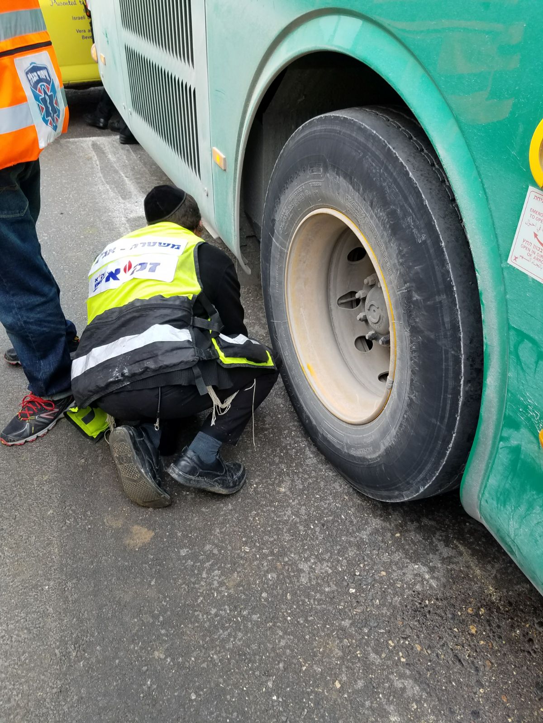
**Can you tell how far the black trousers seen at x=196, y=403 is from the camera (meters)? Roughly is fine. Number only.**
2.4

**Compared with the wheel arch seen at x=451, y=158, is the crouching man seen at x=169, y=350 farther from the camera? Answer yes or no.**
yes

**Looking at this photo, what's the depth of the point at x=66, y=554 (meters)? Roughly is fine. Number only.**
2.3

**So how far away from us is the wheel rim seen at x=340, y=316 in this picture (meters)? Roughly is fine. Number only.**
2.5

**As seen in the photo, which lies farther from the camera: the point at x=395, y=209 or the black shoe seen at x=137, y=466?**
black shoe seen at x=137, y=466

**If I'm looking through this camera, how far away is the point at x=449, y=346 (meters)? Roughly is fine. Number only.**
1.8

